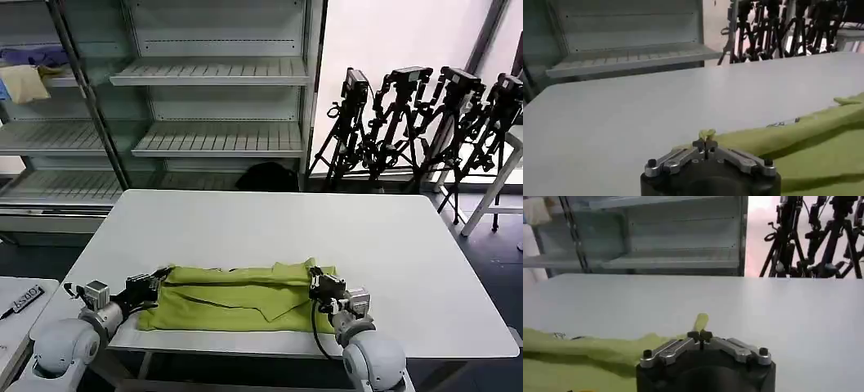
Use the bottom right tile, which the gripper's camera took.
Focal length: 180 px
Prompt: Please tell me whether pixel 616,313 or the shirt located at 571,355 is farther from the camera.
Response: pixel 616,313

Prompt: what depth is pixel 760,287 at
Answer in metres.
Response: 0.480 m

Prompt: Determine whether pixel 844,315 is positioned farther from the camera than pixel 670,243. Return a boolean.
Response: false

